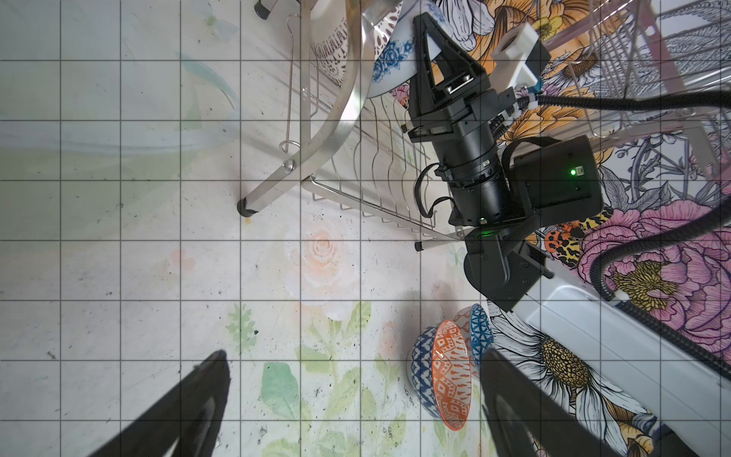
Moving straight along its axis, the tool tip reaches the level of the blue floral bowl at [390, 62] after 9.0 in.
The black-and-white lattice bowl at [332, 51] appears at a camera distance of 9.6 in.
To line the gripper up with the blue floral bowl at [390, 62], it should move 1.5 in right and 4.1 in up.
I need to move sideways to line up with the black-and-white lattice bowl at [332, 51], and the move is 0.7 in left.
